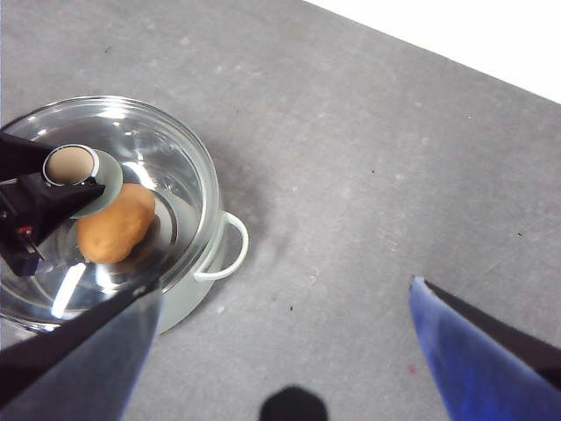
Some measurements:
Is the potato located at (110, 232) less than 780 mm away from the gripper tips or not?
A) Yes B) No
A
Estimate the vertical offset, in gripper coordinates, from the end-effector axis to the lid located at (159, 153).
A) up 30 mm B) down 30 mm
B
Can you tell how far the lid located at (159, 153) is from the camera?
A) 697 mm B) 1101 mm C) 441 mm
C
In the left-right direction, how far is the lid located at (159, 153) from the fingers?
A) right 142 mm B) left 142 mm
B
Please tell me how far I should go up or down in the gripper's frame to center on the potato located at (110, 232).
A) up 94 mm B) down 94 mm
B
